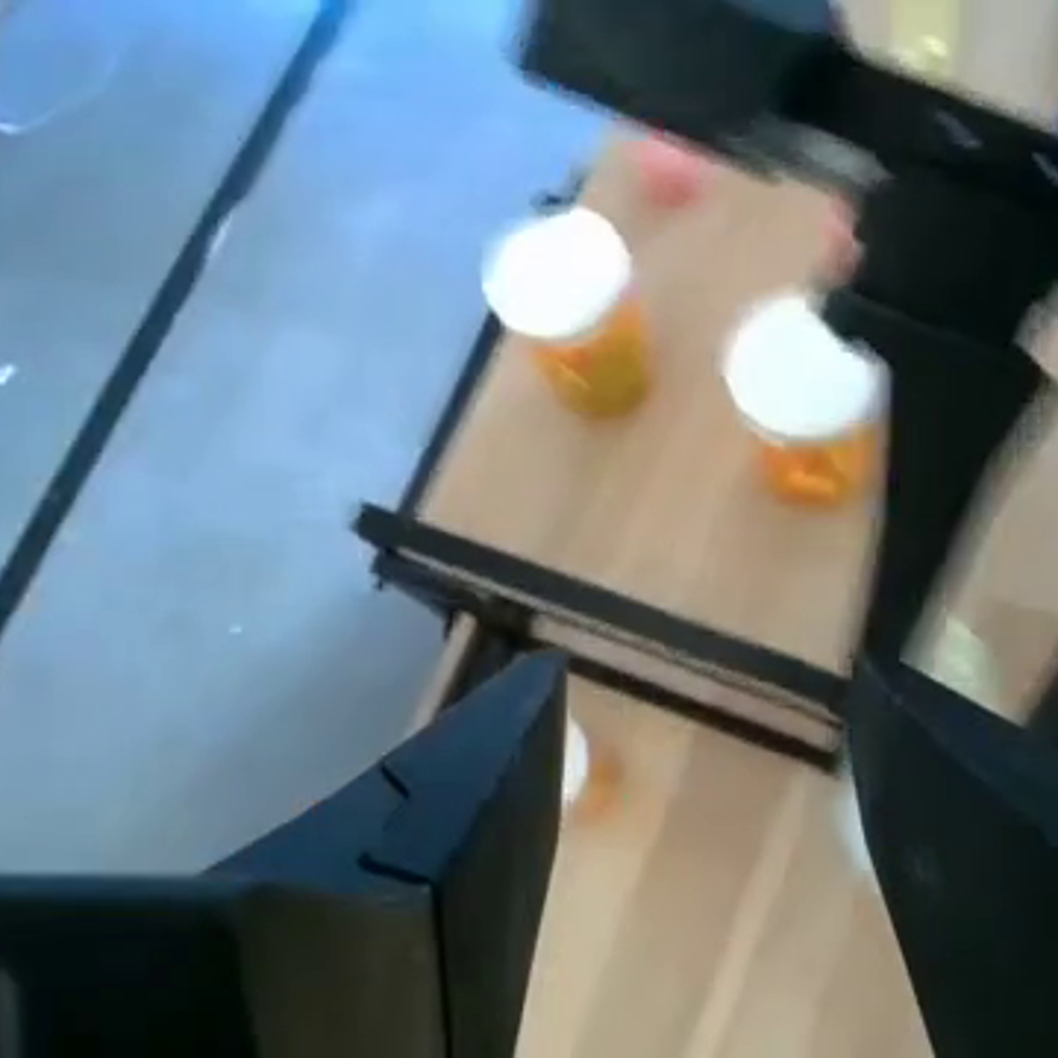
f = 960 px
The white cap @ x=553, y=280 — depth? The white cap @ x=553, y=280 lies at roughly 12.3 inches from the camera.
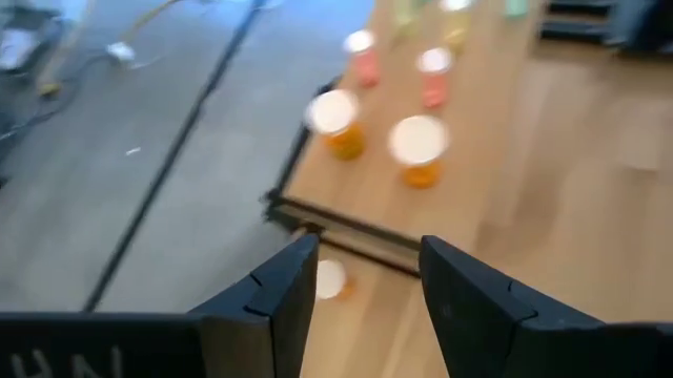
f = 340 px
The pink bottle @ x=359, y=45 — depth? The pink bottle @ x=359, y=45 lies at roughly 14.2 inches from the camera.
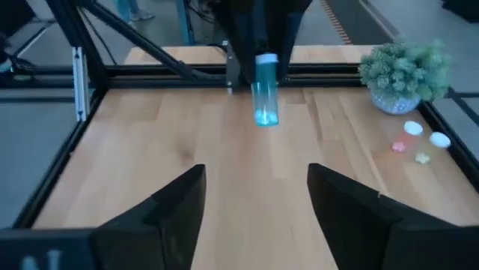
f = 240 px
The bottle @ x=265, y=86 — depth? The bottle @ x=265, y=86 lies at roughly 8.1 inches from the camera.
